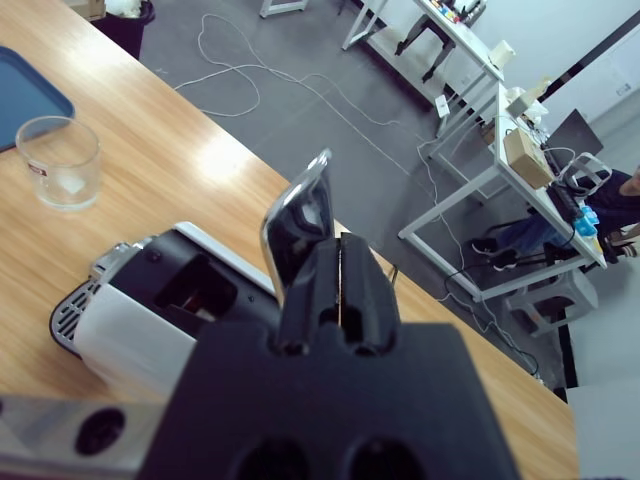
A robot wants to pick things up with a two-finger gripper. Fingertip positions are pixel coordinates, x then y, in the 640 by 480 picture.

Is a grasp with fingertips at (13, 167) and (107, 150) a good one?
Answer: Yes

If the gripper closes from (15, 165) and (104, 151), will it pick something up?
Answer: Yes

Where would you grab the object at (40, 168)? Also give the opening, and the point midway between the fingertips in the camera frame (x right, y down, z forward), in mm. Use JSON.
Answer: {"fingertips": [[8, 158], [110, 157]], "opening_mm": 90, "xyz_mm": [-287, -104, 314]}

